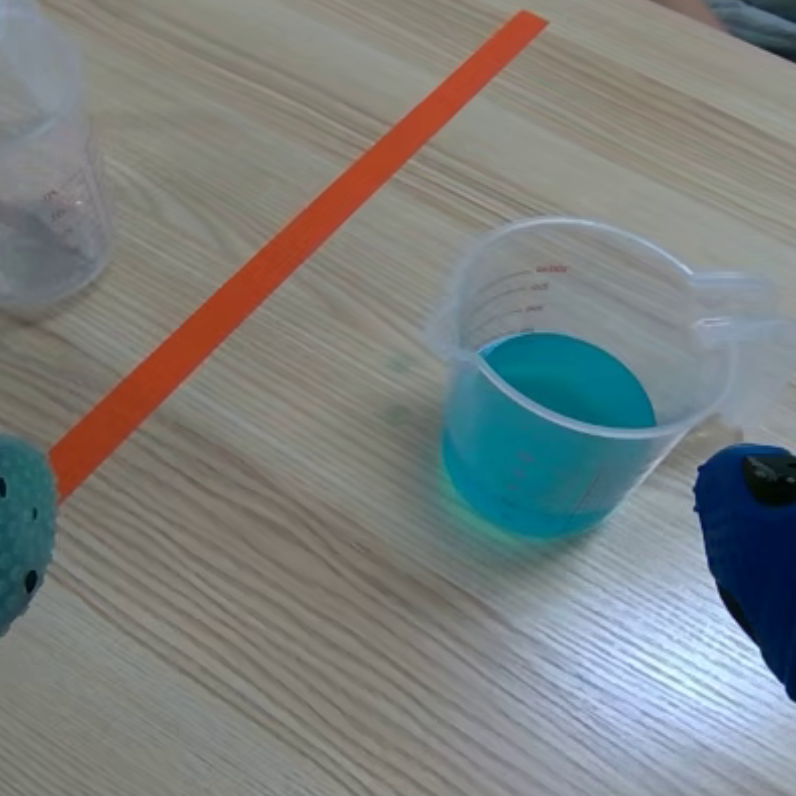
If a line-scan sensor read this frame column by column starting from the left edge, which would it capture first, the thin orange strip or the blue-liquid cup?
the thin orange strip
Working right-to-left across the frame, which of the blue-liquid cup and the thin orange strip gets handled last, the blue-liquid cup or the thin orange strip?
the thin orange strip
